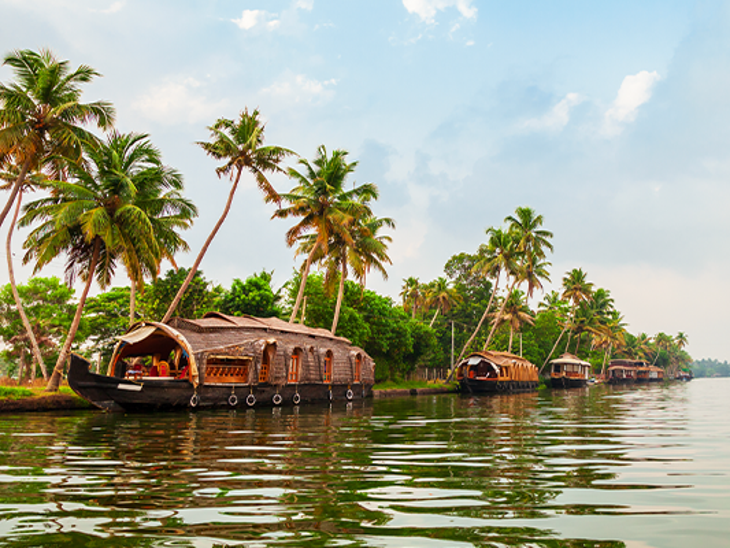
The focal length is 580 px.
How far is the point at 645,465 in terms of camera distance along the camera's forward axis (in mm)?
6962

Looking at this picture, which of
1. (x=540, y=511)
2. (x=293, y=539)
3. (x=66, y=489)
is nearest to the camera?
(x=293, y=539)

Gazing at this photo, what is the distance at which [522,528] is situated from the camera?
13.1ft

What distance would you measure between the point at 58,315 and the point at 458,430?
126ft

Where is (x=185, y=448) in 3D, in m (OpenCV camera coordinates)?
(-2.71, 2.64, 8.96)

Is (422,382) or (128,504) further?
(422,382)

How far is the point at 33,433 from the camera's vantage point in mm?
11333

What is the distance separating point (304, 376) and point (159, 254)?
7.28 meters

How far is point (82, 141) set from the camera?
71.8 feet

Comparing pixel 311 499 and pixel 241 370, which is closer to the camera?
pixel 311 499

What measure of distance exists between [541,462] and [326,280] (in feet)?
86.7

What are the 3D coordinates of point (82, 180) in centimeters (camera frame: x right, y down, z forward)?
(-1044, -348, 2212)

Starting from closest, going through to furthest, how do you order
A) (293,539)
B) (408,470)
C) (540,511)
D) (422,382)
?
(293,539) → (540,511) → (408,470) → (422,382)

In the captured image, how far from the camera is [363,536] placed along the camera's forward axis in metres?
3.84

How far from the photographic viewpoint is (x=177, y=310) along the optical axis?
113ft

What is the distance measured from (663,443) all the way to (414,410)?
39.3ft

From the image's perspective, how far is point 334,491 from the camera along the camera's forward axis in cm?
541

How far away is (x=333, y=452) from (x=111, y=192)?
17.4 metres

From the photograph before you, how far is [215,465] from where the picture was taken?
7.24 m

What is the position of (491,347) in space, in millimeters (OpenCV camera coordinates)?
(13347, 7756, 61190)

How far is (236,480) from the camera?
240 inches

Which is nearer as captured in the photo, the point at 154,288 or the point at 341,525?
the point at 341,525

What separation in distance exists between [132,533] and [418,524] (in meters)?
1.95
